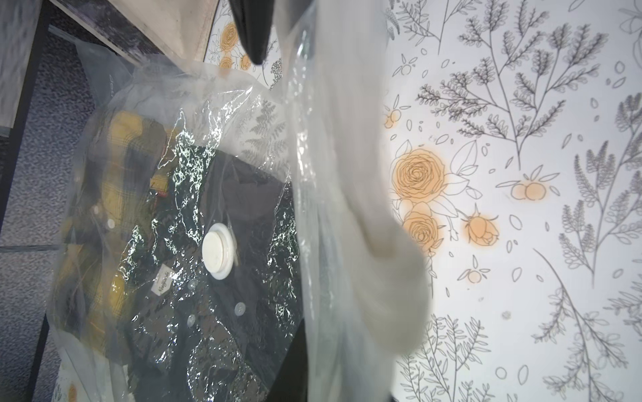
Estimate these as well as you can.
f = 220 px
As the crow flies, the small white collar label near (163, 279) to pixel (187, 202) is 9.0 cm.
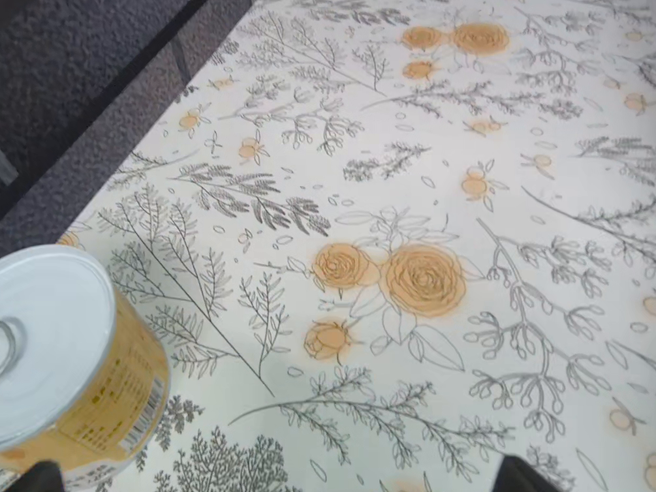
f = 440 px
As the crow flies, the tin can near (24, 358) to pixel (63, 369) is 1.7 cm.
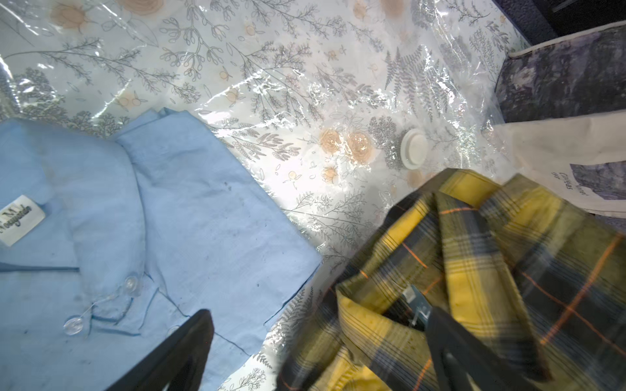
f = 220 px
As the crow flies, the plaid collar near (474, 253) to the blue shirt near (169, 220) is 27.5 cm.
